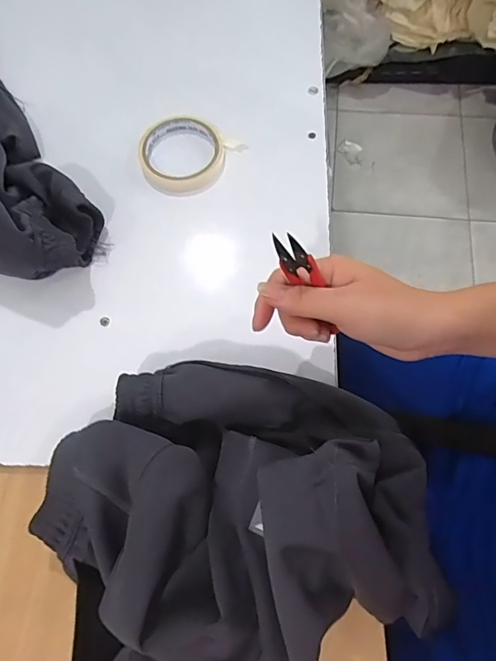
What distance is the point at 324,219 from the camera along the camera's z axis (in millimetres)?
460

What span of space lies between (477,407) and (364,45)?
1.393m

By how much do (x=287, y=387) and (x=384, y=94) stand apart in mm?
1509

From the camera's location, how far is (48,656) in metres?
0.341

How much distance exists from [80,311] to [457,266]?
1.198 meters

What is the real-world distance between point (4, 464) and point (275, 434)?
0.757 feet

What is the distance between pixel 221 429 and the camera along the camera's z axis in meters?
0.362

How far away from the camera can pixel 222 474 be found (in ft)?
1.130

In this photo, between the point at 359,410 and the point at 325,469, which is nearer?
the point at 325,469

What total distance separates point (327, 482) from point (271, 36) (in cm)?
79.7

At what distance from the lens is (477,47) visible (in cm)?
140.3

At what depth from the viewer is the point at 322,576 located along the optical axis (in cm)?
28.7

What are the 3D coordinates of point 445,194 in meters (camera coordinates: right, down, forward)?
(0.596, -0.409, 1.354)

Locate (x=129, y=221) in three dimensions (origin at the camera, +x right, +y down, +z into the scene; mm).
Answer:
(-122, -112, 464)

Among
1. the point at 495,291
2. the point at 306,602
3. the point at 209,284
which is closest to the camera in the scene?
the point at 306,602

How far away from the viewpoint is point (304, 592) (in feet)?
0.885

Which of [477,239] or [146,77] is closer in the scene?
[146,77]

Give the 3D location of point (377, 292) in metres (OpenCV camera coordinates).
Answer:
(0.083, -0.024, 0.287)

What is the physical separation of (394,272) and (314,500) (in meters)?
1.185

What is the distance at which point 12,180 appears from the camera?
0.438 m

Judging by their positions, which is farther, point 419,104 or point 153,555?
point 419,104

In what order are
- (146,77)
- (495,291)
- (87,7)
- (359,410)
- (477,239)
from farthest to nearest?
(477,239) > (146,77) > (87,7) > (359,410) > (495,291)

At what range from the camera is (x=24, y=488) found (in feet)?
1.242
